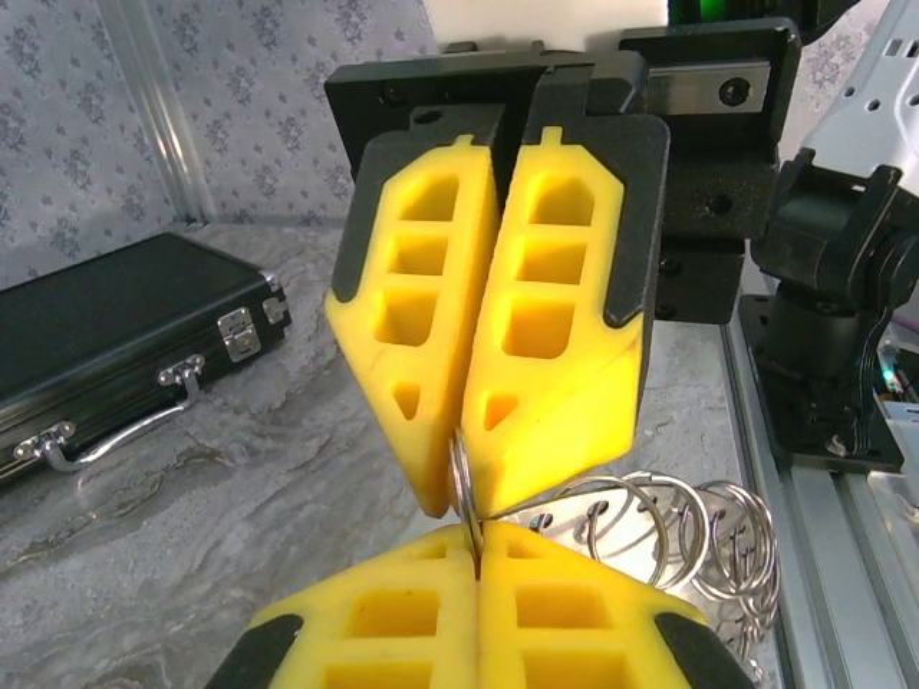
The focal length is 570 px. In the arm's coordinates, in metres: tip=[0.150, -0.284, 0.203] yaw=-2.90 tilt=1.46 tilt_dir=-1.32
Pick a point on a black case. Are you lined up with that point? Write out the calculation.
Black case: pixel (94, 333)
Where the gripper would land if lowered straight down: (474, 557)
Error right in the picture ≈ -0.288 m
Error up in the picture ≈ 0.289 m
Picture right, in the arm's axes = (cos(yaw), sin(yaw)) = (cos(-2.90), sin(-2.90)) = (-0.971, -0.239)
Picture up, in the arm's axes = (-sin(yaw), cos(yaw)) = (0.239, -0.971)
Move = error right × picture right + error up × picture up = -0.288 × (-0.971, -0.239) + 0.289 × (0.239, -0.971) = (0.349, -0.212) m
New position = tip + move = (0.150, -0.284) + (0.349, -0.212) = (0.499, -0.496) m
Distance to move = √(0.349² + (-0.212)²) = 0.408 m
Lined up (within 0.02 m)? 0.408 ≥ 0.02, so no
